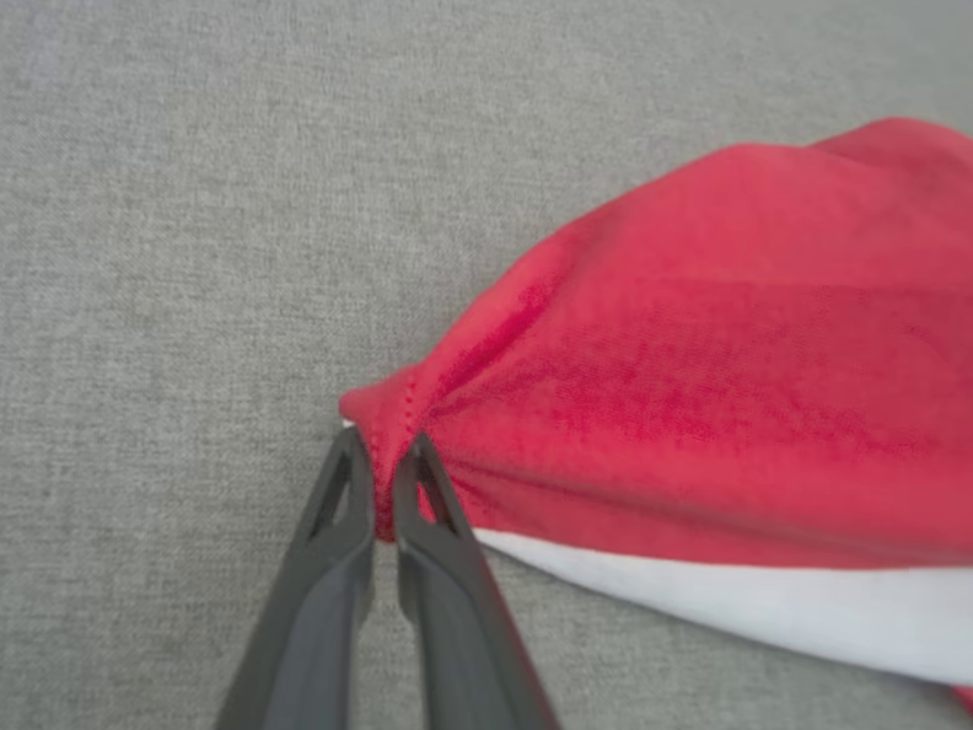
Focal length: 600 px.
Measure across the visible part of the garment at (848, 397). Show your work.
Physical span ≈ 12.1 cm
Edges: (751, 635), (957, 134)
Span in pixels = √((957 − 751)² + (635 − 134)²) = 542 px
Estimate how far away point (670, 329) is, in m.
0.11
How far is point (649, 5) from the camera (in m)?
0.21
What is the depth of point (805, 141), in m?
0.20
